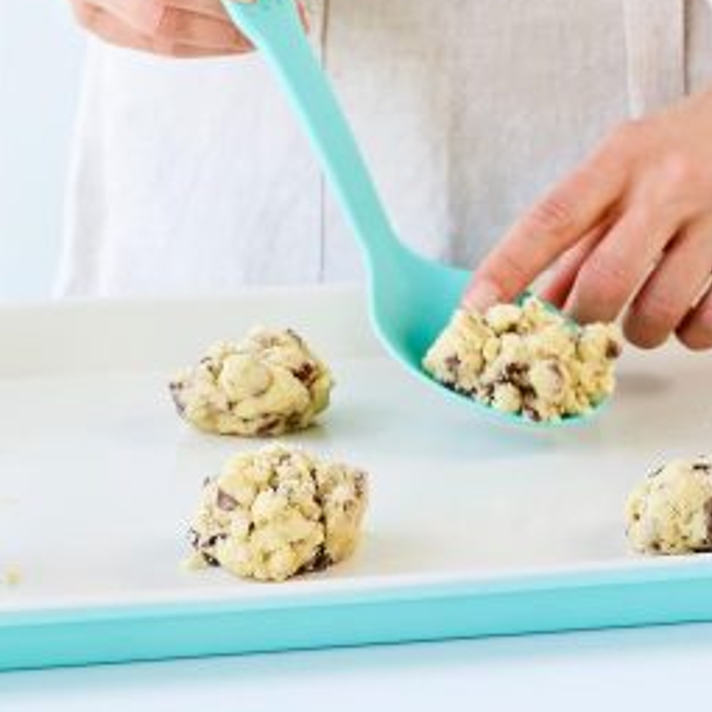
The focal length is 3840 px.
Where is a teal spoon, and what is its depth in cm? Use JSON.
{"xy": [302, 79], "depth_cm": 136.6}
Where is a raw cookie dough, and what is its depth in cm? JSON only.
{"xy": [526, 361], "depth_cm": 132.3}
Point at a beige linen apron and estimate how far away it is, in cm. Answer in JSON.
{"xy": [484, 48], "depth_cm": 148.5}
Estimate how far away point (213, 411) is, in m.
1.328
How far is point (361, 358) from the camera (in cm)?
140.8
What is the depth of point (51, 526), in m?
1.251
